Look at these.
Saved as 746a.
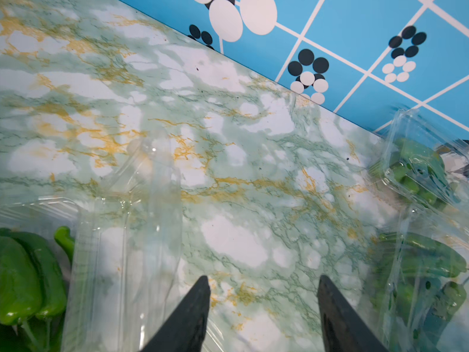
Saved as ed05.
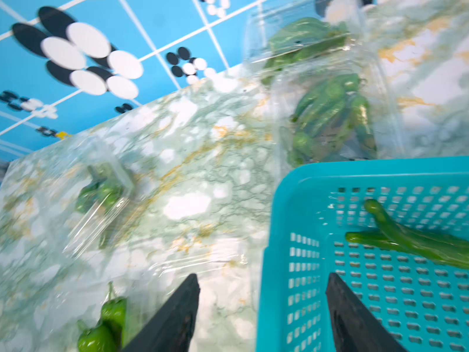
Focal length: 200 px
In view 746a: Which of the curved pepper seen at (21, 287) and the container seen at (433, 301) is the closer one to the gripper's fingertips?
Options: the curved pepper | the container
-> the curved pepper
